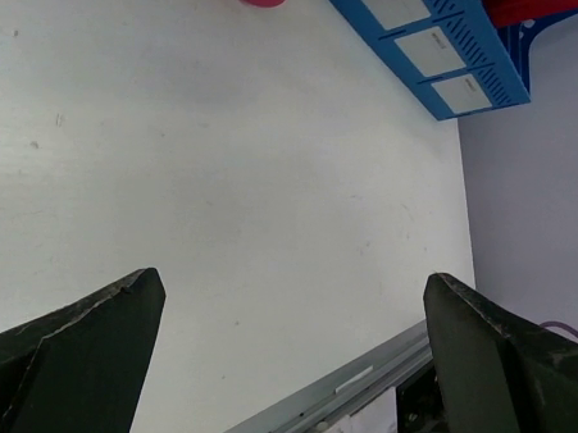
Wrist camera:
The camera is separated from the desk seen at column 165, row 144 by 322 mm.
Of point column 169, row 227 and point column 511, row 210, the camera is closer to point column 169, row 227.
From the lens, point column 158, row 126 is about 319 mm away.
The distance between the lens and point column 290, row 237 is 415 mm.
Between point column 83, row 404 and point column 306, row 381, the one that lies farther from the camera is point column 306, row 381.
